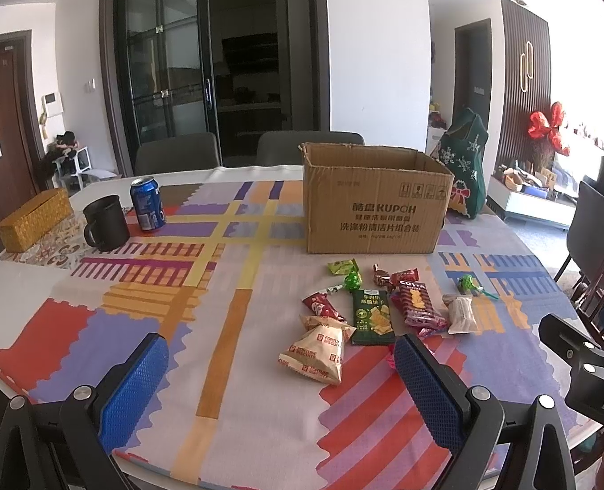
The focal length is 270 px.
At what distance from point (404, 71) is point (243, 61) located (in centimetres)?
211.8

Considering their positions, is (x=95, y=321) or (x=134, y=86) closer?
(x=95, y=321)

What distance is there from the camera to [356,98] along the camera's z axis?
1.379 meters

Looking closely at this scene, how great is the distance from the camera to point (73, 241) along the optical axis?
1.647ft

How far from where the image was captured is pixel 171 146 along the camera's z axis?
3.141ft

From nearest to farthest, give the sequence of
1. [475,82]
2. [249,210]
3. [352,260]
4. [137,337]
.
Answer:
[137,337] < [352,260] < [249,210] < [475,82]

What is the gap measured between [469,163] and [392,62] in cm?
112.3

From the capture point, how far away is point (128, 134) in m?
1.629

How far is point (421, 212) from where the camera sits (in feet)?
1.316

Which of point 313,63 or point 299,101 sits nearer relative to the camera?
point 313,63

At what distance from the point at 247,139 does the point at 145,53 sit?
1.939 m

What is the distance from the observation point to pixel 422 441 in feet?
0.624

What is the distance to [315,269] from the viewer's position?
41.6 cm

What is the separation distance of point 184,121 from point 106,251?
1.504 m

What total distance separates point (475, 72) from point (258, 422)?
393.9 cm

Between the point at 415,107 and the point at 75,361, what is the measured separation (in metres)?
1.772

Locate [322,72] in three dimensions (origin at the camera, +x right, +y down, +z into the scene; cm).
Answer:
(12.8, -96.2, 130.6)

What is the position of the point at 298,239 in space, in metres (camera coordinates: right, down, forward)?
(-0.006, -0.010, 0.490)

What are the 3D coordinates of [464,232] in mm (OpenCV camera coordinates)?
(354, -31, 520)

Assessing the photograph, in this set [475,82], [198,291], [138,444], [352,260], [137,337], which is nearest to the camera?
[138,444]

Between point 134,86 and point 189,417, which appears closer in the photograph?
point 189,417

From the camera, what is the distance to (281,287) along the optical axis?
38.0cm

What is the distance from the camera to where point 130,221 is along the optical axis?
57.2 cm
